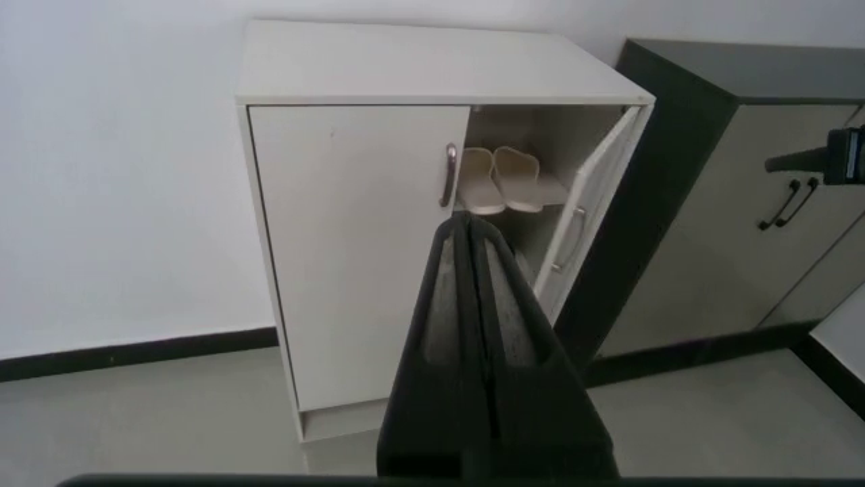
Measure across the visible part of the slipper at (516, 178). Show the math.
Real size ≈ 6.1 cm
Edges: (495, 181), (537, 177)
Size in the image = √((537 − 495)² + (181 − 177)²) = 42 px
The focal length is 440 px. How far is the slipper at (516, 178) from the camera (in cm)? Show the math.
Distance = focal length × real size / size in the image = 440 × 6.1 / 42 = 63.9 cm
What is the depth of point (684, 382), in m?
0.97
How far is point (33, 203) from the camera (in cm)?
59.9
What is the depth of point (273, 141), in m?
0.38
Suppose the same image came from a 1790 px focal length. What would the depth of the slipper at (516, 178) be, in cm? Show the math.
Distance = focal length × real size / size in the image = 1790 × 6.1 / 42 = 260.0 cm
